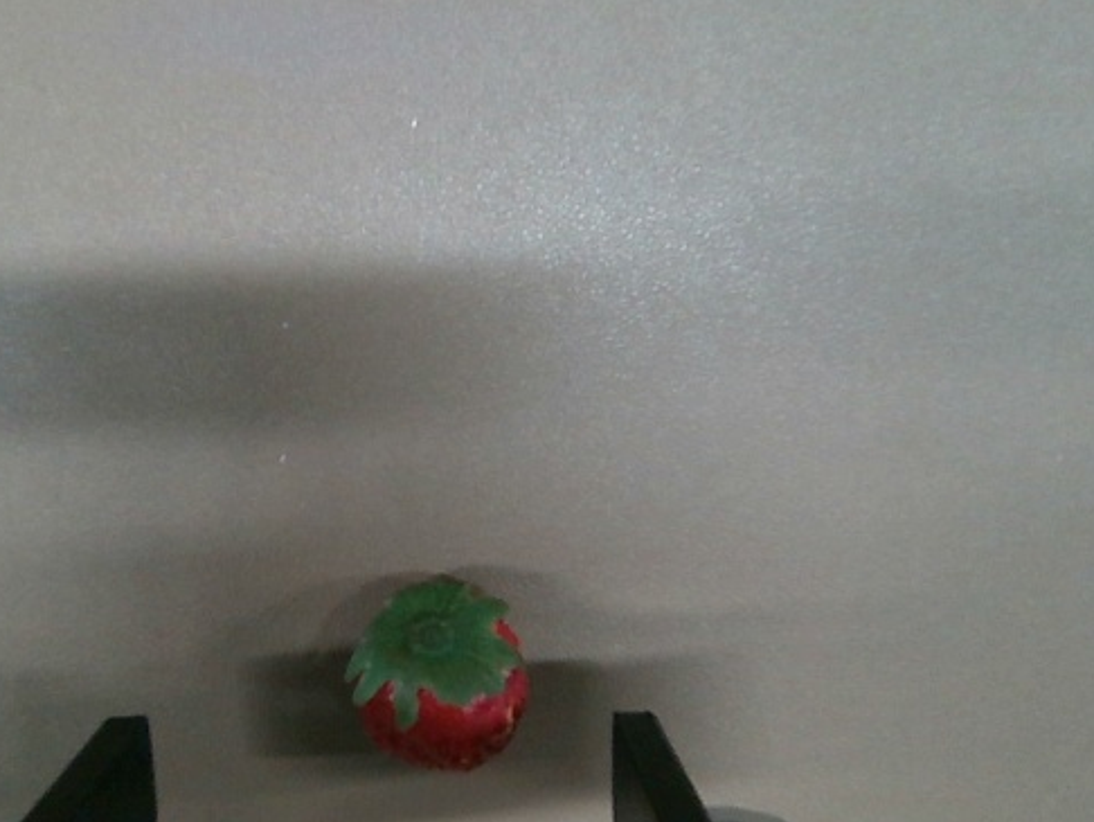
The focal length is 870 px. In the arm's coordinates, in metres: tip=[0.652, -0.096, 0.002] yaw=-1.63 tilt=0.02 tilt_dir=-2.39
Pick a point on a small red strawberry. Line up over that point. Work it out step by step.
Small red strawberry: pixel (440, 669)
Spot straight below the gripper: (385, 745)
Offset right in the picture ≈ 0.011 m
Offset up in the picture ≈ 0.022 m
Picture right, in the arm's axes = (cos(yaw), sin(yaw)) = (cos(-1.63), sin(-1.63)) = (-0.059, -0.998)
Picture up, in the arm's axes = (-sin(yaw), cos(yaw)) = (0.998, -0.059)
Move = offset right × picture right + offset up × picture up = 0.011 × (-0.059, -0.998) + 0.022 × (0.998, -0.059) = (0.021, -0.012) m
Goal = tip + move = (0.652, -0.096) + (0.021, -0.012) = (0.673, -0.108) m
Distance to move = √(0.021² + (-0.012)²) = 0.024 m
Lined up before the move (within 0.02 m)? 0.024 ≥ 0.02, so no
